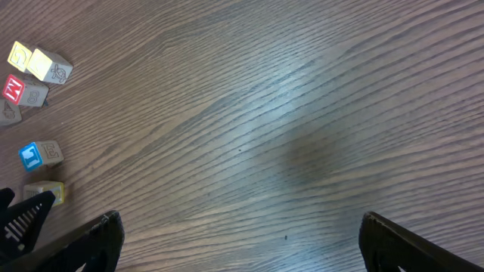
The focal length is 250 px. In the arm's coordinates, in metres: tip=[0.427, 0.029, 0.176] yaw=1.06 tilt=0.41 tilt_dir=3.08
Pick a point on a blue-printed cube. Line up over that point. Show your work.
Blue-printed cube: pixel (41, 153)
Spot straight below the gripper: (271, 156)
Offset right in the picture ≈ -0.289 m
Offset up in the picture ≈ -0.002 m
Picture right, in the arm's axes = (cos(yaw), sin(yaw)) = (cos(1.06), sin(1.06)) = (0.489, 0.872)
Picture up, in the arm's axes = (-sin(yaw), cos(yaw)) = (-0.872, 0.489)
Move = offset right × picture right + offset up × picture up = -0.289 × (0.489, 0.872) + (-0.002) × (-0.872, 0.489) = (-0.140, -0.253) m
Target = tip + move = (0.427, 0.029) + (-0.140, -0.253) = (0.287, -0.224) m
Distance to move = √((-0.140)² + (-0.253)²) = 0.289 m
Lined up already (within 0.02 m)? 0.289 ≥ 0.02, so no
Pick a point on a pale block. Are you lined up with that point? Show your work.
Pale block: pixel (12, 118)
Spot straight below the gripper: (271, 156)
Offset right in the picture ≈ -0.354 m
Offset up in the picture ≈ 0.043 m
Picture right, in the arm's axes = (cos(yaw), sin(yaw)) = (cos(1.06), sin(1.06)) = (0.489, 0.872)
Picture up, in the arm's axes = (-sin(yaw), cos(yaw)) = (-0.872, 0.489)
Move = offset right × picture right + offset up × picture up = -0.354 × (0.489, 0.872) + 0.043 × (-0.872, 0.489) = (-0.211, -0.288) m
Target = tip + move = (0.427, 0.029) + (-0.211, -0.288) = (0.216, -0.259) m
Distance to move = √((-0.211)² + (-0.288)²) = 0.357 m
Lined up (within 0.02 m)? 0.357 ≥ 0.02, so no
